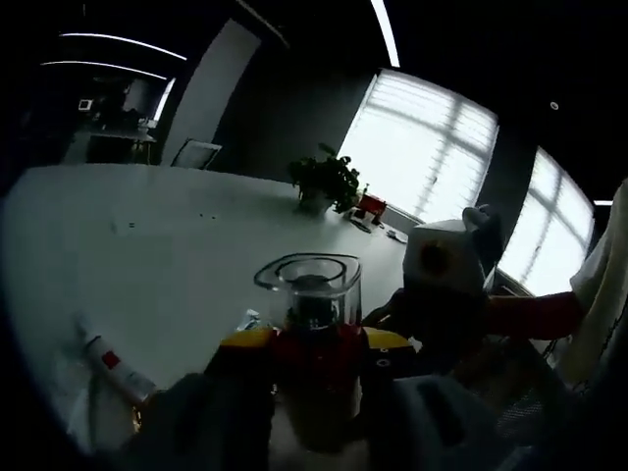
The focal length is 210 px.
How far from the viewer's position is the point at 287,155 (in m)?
2.653

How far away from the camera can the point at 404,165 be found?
7.212 feet

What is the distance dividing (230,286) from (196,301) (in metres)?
0.069

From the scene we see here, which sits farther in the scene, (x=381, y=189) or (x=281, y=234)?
(x=381, y=189)

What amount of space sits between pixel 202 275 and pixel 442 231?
323 millimetres

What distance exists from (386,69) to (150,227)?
3.071m

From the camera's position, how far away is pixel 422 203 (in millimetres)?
2173

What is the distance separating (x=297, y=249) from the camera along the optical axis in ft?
1.748

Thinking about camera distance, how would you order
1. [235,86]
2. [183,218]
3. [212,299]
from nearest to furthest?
[212,299]
[183,218]
[235,86]

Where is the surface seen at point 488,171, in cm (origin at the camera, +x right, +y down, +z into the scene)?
(199.2, -74.1, 172.2)

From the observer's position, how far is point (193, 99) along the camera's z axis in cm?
182.6

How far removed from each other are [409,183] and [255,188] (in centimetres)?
186.2

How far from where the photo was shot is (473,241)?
0.110 metres

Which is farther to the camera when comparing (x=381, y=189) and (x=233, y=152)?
(x=233, y=152)

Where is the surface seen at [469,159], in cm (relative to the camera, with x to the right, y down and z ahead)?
(178.6, -88.5, 183.6)

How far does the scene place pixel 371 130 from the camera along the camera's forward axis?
229.7 centimetres

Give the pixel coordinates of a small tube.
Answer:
(112, 360)

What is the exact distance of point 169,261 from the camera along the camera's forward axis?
0.893 feet
